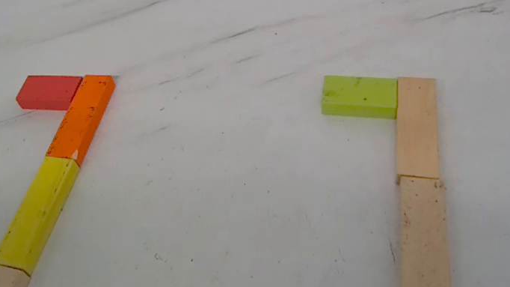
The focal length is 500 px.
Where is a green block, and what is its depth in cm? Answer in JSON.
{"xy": [366, 98], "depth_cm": 41.0}
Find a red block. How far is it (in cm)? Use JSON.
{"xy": [47, 91], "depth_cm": 47.8}
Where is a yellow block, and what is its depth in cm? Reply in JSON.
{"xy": [37, 216], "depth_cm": 39.1}
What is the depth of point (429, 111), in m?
0.390
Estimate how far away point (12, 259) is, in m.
0.370
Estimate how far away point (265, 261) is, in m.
0.352
